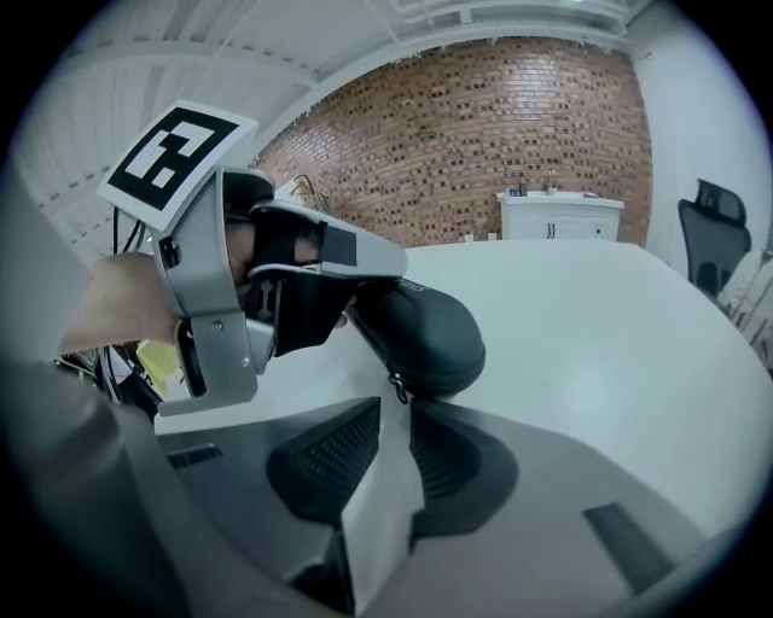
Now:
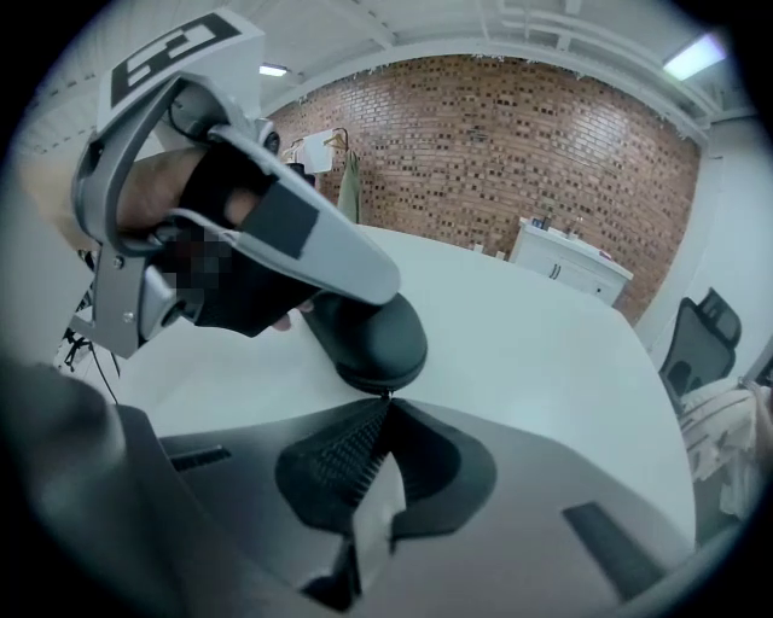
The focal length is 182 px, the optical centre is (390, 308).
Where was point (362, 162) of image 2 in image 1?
[332, 199]
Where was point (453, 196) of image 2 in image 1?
[426, 199]
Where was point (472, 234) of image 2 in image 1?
[458, 227]
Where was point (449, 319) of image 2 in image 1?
[489, 320]
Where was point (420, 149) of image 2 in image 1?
[380, 167]
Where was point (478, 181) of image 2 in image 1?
[444, 176]
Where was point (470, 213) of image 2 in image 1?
[448, 208]
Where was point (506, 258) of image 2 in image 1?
[499, 237]
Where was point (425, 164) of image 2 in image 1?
[390, 180]
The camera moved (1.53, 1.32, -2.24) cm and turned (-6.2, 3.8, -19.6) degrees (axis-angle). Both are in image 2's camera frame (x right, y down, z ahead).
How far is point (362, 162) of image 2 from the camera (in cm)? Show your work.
Same point in image 1: (332, 199)
Lens distortion: too large to triangulate
Estimated depth ≈ 189.5 cm
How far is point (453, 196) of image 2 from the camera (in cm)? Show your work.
Same point in image 1: (426, 199)
Lens distortion: too large to triangulate
Estimated depth ≈ 164.7 cm
